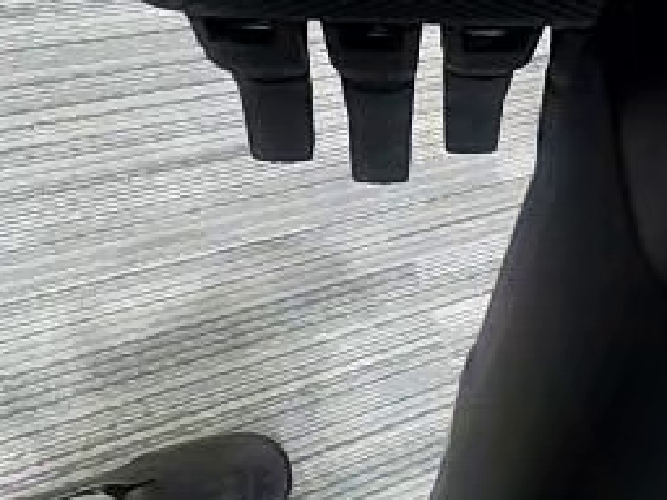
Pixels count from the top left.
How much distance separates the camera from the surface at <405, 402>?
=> 22.4 in
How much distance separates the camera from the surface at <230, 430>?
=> 21.8 in
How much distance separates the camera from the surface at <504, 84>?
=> 5.1 in
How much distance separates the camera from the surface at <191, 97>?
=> 22.4 in
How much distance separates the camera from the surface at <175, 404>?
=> 21.7 in
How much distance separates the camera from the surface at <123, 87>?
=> 22.3 in
